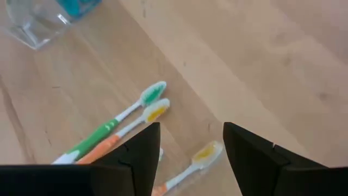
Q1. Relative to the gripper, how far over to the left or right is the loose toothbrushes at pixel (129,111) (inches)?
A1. 2.3 in left

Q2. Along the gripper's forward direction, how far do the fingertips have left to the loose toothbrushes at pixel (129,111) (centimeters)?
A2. 7.5 cm

